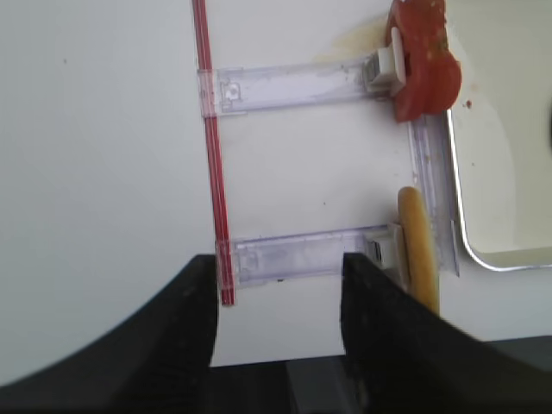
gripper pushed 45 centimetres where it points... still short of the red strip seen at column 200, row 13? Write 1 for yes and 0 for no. 0
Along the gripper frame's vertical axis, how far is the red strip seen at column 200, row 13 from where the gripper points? up: 7.5 centimetres
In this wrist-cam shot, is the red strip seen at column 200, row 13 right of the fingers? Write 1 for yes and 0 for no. 0
